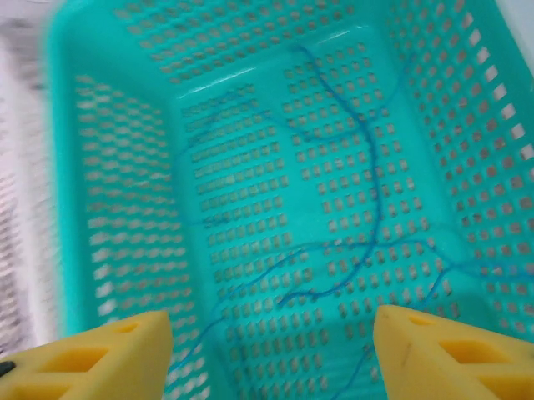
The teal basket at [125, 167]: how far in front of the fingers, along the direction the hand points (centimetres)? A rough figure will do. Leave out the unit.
15

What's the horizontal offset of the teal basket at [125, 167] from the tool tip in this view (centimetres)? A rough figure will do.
10 to the left

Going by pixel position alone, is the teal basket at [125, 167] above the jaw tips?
yes

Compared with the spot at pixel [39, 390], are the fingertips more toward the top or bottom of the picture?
top

